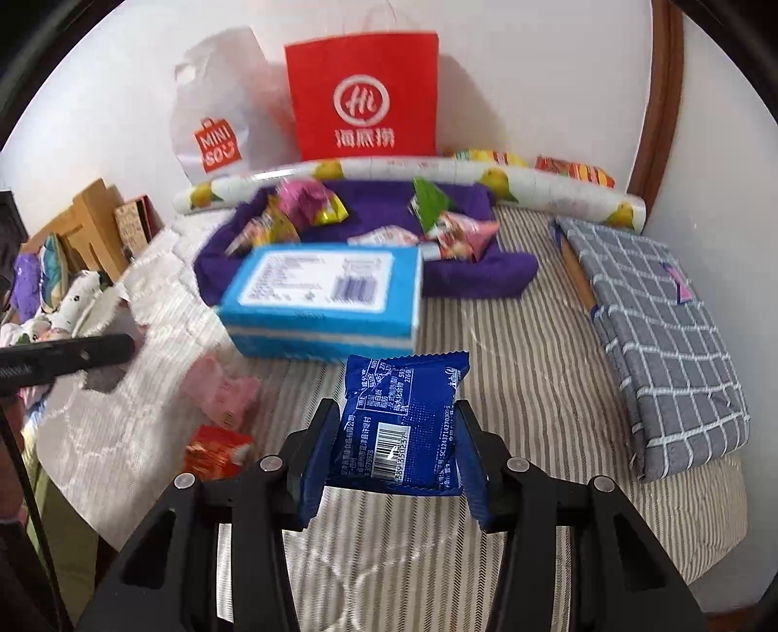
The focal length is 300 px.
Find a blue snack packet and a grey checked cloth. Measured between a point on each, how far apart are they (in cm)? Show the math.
Blue snack packet: at (395, 433), depth ≈ 10.6 cm
Grey checked cloth: at (636, 288), depth ≈ 25.6 cm
Difference across the image ≈ 28.6 cm
Depth difference = 25.6 − 10.6 = 15.0 cm
Distance = √(difference across the image² + depth difference²) = √(28.6² + 15.0²) = 32.3 cm
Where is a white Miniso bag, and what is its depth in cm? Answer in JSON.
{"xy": [231, 124], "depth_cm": 34.6}
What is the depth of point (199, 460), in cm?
15.7
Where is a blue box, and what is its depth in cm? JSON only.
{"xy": [306, 301], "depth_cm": 20.3}
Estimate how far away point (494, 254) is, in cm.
27.0
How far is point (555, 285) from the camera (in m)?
0.303
